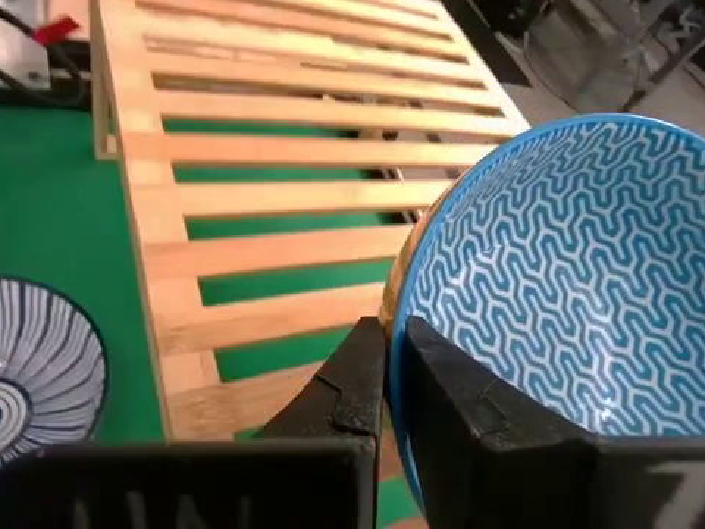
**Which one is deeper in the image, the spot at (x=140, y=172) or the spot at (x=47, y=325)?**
The spot at (x=47, y=325)

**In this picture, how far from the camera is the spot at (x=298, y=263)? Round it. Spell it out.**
Seven inches

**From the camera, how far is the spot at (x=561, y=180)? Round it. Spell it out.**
Five inches

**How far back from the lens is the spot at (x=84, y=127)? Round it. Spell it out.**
Fifteen inches

